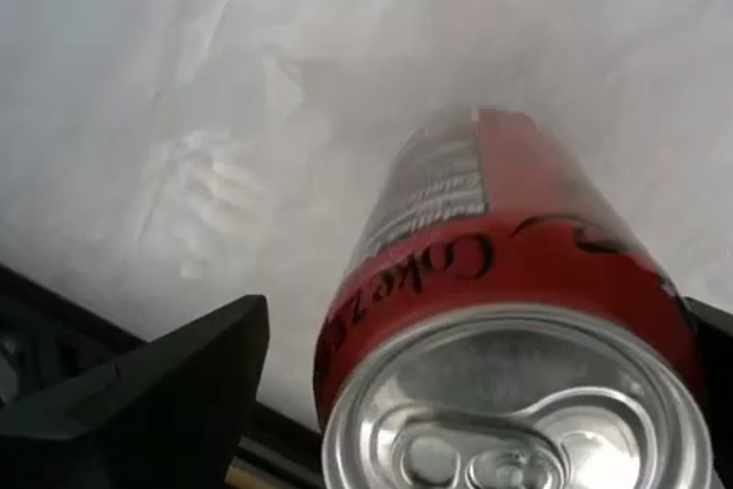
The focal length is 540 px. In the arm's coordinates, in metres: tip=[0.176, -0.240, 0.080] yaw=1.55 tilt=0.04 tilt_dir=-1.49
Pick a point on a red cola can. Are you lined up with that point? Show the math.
Red cola can: pixel (507, 342)
Where the gripper would land: (444, 323)
Error right in the image ≈ 0.006 m
Error up in the image ≈ 0.017 m, after correcting for the viewing angle (in raw pixels, the point is below the landing spot)
Image right, in the arm's axes = (cos(yaw), sin(yaw)) = (cos(1.55), sin(1.55)) = (0.021, 1.000)
Image up, in the arm's axes = (-sin(yaw), cos(yaw)) = (-1.000, 0.021)
Move = error right * image right + error up * image up = 0.006 * (0.021, 1.000) + 0.017 * (-1.000, 0.021) = (-0.017, 0.006) m
New position = tip + move = (0.176, -0.240) + (-0.017, 0.006) = (0.159, -0.234) m
Distance to move = sqrt((-0.017)^2 + 0.006^2) = 0.018 m
Lined up (within 0.02 m)? 0.018 < 0.02, so yes
